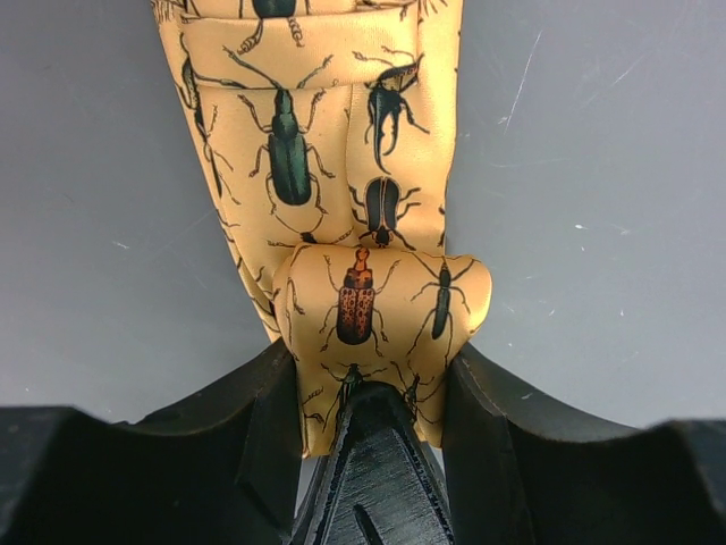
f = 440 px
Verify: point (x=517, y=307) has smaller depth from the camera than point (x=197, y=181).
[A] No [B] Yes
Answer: A
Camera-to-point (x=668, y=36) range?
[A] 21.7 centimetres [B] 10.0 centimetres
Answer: B
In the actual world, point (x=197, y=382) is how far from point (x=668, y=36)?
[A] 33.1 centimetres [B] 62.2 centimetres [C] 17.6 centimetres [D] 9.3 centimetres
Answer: C
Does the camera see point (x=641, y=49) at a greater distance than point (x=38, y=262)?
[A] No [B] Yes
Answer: A
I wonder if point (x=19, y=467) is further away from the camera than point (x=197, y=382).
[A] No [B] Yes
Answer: A
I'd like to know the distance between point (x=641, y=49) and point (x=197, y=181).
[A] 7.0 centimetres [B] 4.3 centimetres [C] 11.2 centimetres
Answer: C
